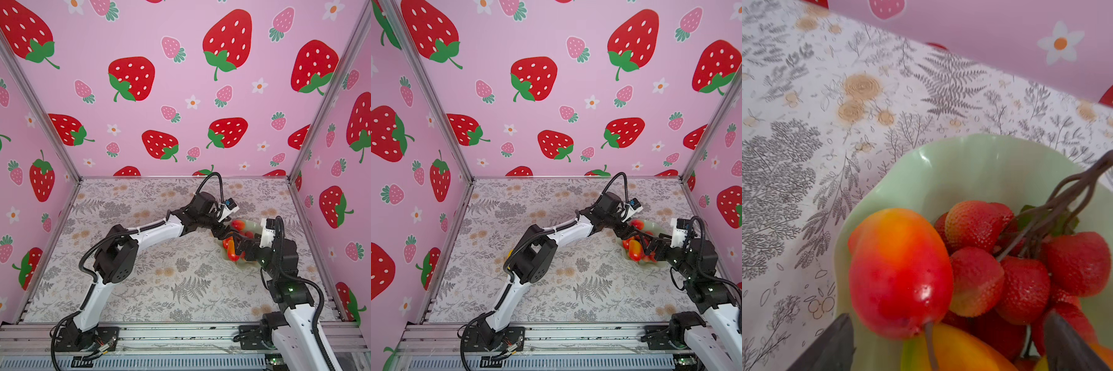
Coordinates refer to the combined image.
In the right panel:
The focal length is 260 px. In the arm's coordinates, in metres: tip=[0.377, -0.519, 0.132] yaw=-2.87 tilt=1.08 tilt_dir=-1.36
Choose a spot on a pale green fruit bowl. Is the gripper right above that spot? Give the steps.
Pale green fruit bowl: at (991, 165)
Spot straight below the gripper: (931, 348)
Offset right in the picture: about 0.042 m
Offset up in the picture: about 0.116 m
Picture right, in the arm's axes = (cos(yaw), sin(yaw)) = (cos(-2.87), sin(-2.87)) = (-0.963, -0.268)
Picture up, in the arm's axes = (-sin(yaw), cos(yaw)) = (0.268, -0.963)
Move = offset right * picture right + offset up * picture up = 0.042 * (-0.963, -0.268) + 0.116 * (0.268, -0.963) = (-0.009, -0.123) m
Target = tip + move = (0.377, -0.519) + (-0.009, -0.123) = (0.368, -0.642) m
Length of the move = sqrt((-0.009)^2 + (-0.123)^2) = 0.123 m
Lined up (within 0.02 m)? 0.123 >= 0.02, so no
